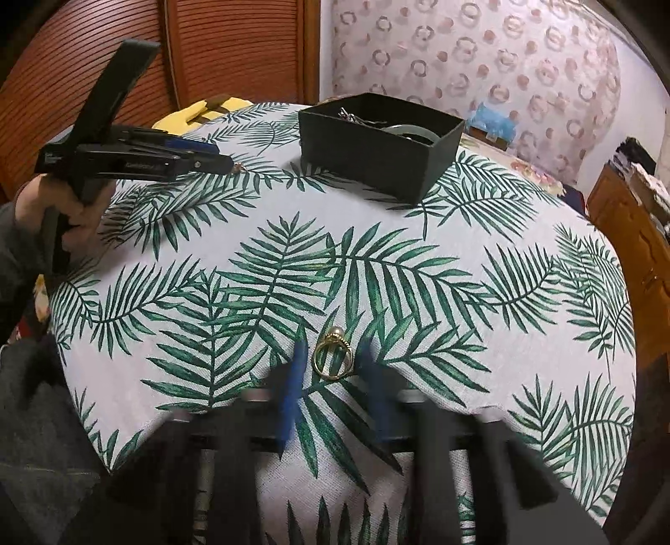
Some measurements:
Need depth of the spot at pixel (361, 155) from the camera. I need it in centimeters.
about 19.8 centimeters
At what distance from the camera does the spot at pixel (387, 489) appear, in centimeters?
about 8.9 centimeters
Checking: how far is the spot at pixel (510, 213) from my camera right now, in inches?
about 8.2 inches
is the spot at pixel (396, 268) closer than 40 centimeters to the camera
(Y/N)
Y
